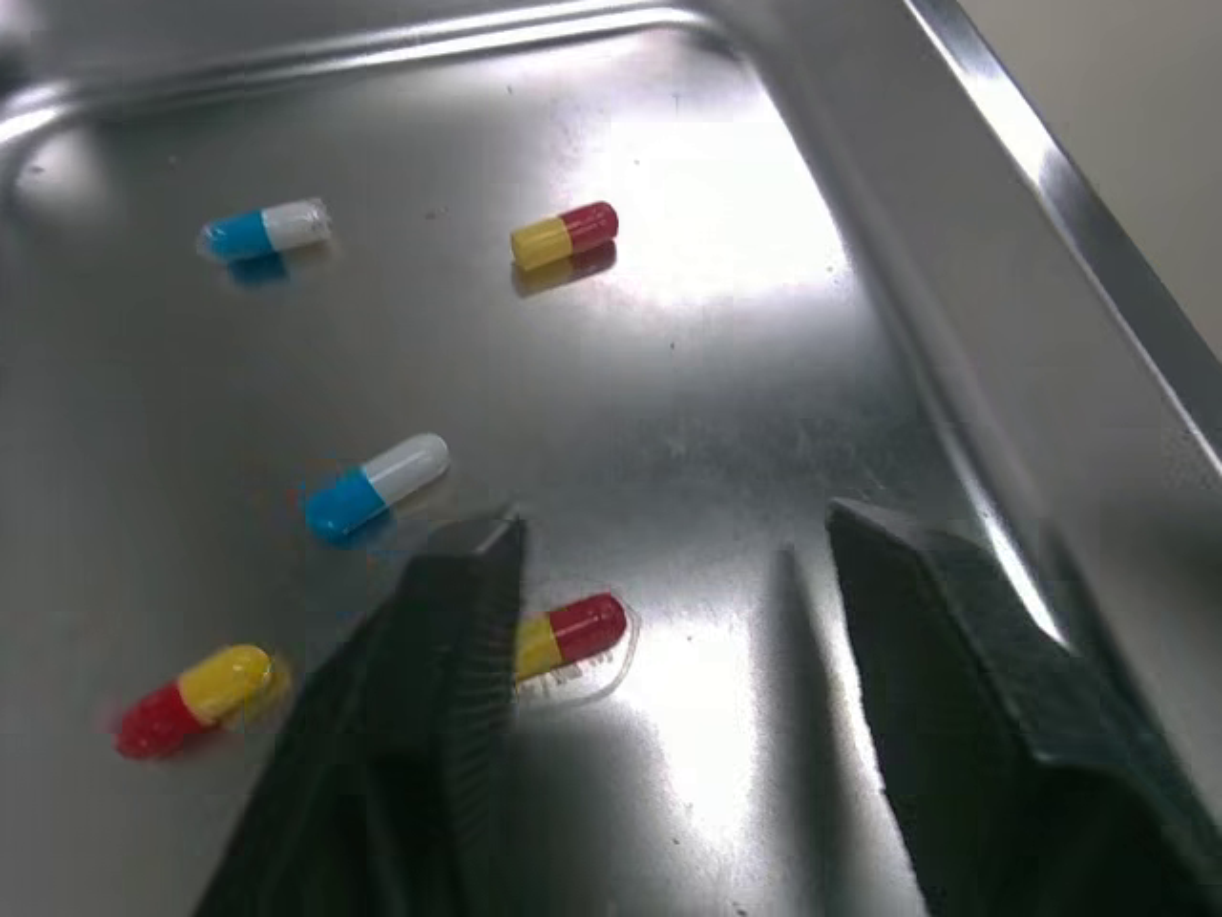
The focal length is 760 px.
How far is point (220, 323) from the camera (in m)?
0.129
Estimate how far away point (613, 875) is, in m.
0.093
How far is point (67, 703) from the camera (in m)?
0.101
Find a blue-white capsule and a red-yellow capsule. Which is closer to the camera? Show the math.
Blue-white capsule: pixel (363, 495), depth ~ 11.2 cm
Red-yellow capsule: pixel (579, 230), depth ~ 13.4 cm
Comparison: 11.2 < 13.4
Closer to the camera: blue-white capsule
